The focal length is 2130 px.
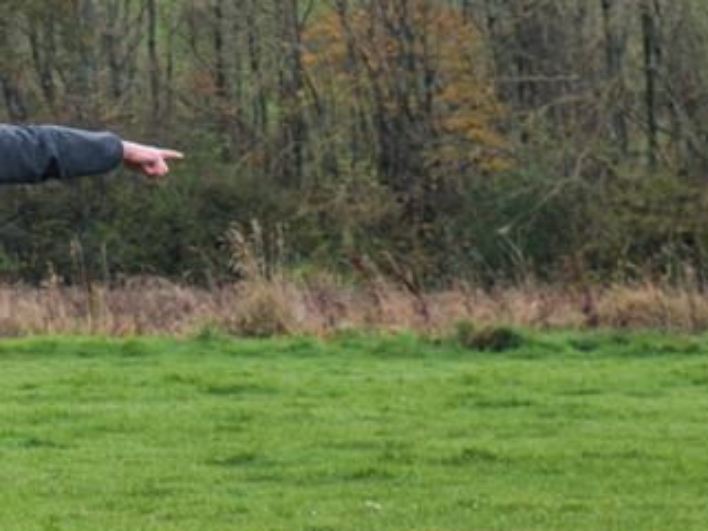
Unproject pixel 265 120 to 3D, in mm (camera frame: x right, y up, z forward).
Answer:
(-1686, 2790, 40907)

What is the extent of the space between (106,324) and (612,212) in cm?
1227

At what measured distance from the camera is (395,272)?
33616 mm

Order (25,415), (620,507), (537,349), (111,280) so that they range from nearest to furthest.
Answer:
1. (620,507)
2. (25,415)
3. (537,349)
4. (111,280)

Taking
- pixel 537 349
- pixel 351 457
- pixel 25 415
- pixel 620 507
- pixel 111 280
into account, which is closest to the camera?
pixel 620 507

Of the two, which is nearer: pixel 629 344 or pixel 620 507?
pixel 620 507

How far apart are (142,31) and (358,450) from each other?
29.3 metres

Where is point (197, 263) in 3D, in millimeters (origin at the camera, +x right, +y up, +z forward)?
(-2556, 31, 34880)

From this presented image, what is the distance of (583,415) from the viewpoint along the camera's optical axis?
1665 cm

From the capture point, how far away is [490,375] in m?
19.3

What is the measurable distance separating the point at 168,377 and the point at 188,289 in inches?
396

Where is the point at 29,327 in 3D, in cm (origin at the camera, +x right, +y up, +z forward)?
(-374, -72, 2452)

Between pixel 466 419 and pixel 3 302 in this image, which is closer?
pixel 466 419

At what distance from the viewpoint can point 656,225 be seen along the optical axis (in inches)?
1327

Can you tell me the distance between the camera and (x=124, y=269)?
34321mm

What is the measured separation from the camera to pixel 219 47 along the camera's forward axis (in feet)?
141

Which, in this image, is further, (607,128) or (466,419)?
(607,128)

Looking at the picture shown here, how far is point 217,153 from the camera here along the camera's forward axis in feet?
123

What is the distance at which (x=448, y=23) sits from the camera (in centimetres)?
4064

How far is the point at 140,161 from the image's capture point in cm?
630

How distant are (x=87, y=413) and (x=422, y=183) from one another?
878 inches

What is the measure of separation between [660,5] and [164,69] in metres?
9.64

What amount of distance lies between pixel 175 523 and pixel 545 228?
2479 centimetres
